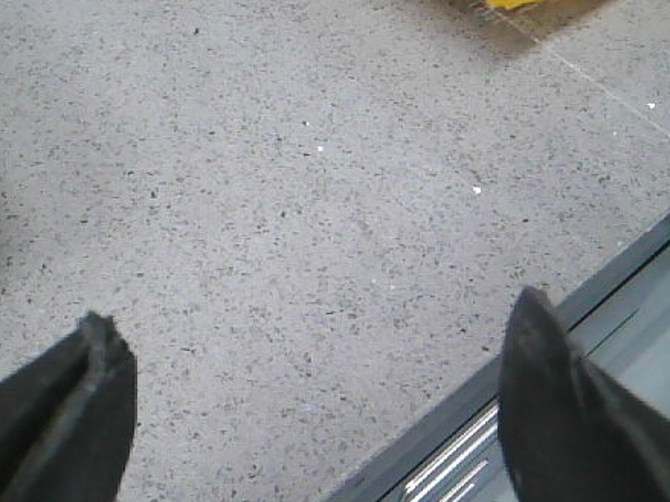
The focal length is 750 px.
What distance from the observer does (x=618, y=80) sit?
0.41m

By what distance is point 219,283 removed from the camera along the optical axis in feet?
1.08

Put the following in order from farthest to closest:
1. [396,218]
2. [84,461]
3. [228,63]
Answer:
1. [228,63]
2. [396,218]
3. [84,461]

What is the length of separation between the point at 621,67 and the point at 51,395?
0.40m

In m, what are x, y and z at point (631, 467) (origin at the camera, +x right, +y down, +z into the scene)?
(0.031, 0.023, 0.081)

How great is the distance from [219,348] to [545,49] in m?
0.26

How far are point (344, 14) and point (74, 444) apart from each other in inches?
15.00

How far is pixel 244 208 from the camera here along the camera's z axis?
35.2cm

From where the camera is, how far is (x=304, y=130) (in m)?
0.38

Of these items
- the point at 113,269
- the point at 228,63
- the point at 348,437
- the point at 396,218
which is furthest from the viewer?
the point at 228,63

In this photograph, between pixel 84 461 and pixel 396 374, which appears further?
pixel 396 374

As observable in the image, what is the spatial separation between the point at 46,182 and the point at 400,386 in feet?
0.63

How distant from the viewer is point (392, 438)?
0.967ft

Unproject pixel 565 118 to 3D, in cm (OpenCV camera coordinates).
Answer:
(12.2, -7.1, 39.6)

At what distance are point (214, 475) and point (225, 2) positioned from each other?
0.28m

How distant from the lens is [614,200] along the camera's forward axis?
14.40 inches

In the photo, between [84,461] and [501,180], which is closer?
[84,461]

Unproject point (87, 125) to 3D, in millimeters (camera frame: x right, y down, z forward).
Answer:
(-125, -63, 375)

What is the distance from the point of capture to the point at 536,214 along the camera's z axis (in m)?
0.36

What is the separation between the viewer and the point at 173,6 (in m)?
0.43

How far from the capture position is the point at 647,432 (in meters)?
0.08

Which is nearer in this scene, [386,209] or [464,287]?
[464,287]

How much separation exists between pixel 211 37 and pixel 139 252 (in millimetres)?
147
